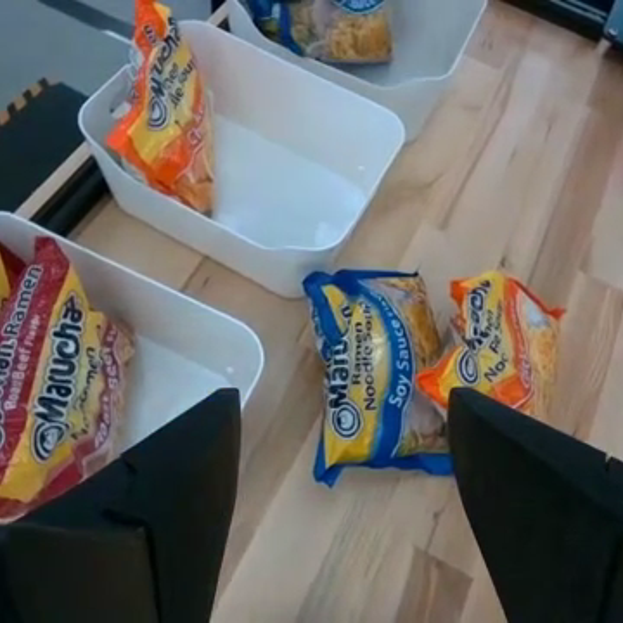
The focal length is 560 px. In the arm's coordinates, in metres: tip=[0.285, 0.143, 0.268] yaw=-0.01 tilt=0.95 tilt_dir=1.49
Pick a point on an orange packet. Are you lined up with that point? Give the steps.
Orange packet: pixel (163, 104)
Going straight down, the gripper lands at: (270, 602)
Offset right in the picture: about -0.083 m
Offset up in the picture: about 0.272 m
Picture right, in the arm's axes = (cos(yaw), sin(yaw)) = (cos(-0.01), sin(-0.01)) = (1.000, -0.010)
Picture up, in the arm's axes = (-sin(yaw), cos(yaw)) = (0.010, 1.000)
Move = offset right * picture right + offset up * picture up = -0.083 * (1.000, -0.010) + 0.272 * (0.010, 1.000) = (-0.080, 0.273) m
New position = tip + move = (0.285, 0.143) + (-0.080, 0.273) = (0.205, 0.416) m
Distance to move = sqrt((-0.080)^2 + 0.273^2) = 0.284 m
Lined up (within 0.02 m)? 0.284 >= 0.02, so no
